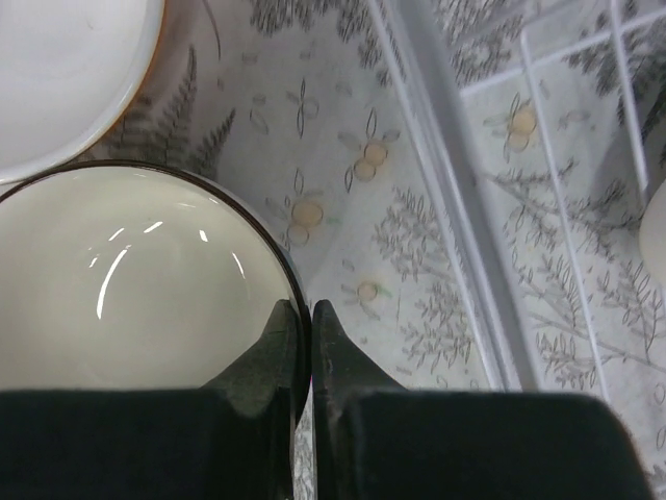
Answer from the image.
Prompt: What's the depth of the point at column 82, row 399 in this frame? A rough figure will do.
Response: 3 centimeters.

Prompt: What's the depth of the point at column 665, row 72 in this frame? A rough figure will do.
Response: 18 centimeters.

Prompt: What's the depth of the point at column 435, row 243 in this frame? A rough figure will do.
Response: 19 centimeters.

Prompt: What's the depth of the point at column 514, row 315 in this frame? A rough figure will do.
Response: 20 centimeters.

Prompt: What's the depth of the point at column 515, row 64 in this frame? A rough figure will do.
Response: 18 centimeters.

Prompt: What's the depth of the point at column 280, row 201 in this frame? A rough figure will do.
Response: 19 centimeters.

